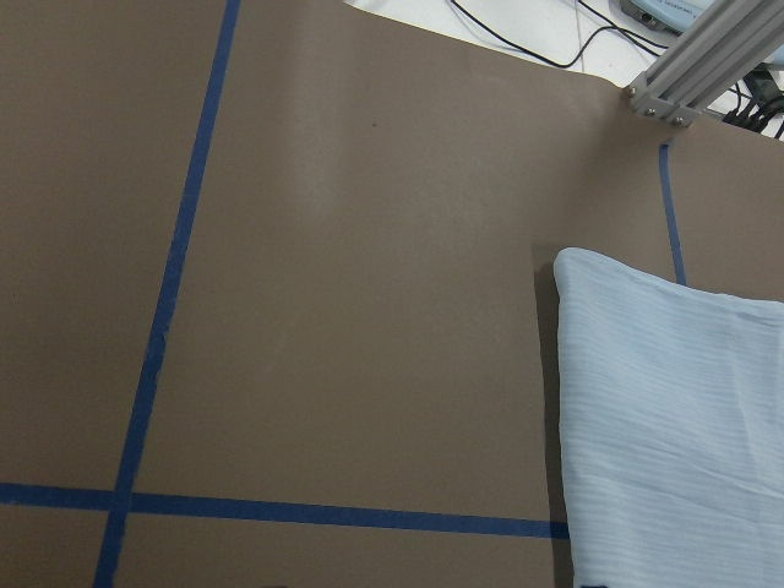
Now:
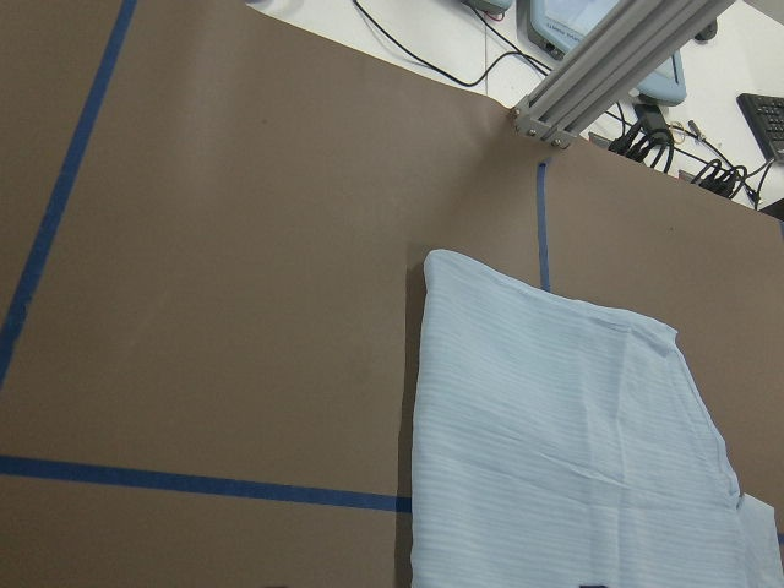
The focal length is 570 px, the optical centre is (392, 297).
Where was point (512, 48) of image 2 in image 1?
[606, 22]
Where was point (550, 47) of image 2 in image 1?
[647, 17]
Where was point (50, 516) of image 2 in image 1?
[206, 557]
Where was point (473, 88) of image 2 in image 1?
[572, 69]
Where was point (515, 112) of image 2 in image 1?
[630, 91]
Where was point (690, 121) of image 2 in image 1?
out of view
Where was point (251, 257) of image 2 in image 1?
[376, 270]
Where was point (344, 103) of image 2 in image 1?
[453, 98]
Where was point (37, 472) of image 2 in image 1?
[188, 511]
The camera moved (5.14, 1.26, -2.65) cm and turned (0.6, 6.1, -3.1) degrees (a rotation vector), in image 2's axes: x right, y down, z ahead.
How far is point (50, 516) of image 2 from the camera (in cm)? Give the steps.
Same point in image 1: (206, 557)
Lens distortion: small
With the camera's turn undone = (206, 557) rotated by (-0.6, -6.1, 3.1) degrees = (120, 563)
Disparity in x = 120 - 50 = 70 px
Pixels from centre = 120 - 392 = -272 px
Depth = (focal length * move right - pixels from centre * move ahead) / disparity = (570 * 5.14 - (-272) * (-2.65)) / 70 = (2929.8 - 720.8) / 70 = 2209 / 70 = 31.6 cm
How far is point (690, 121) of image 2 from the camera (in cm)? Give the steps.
Same point in image 1: out of view, so can't triangulate
Estimated depth ≈ 95.0 cm
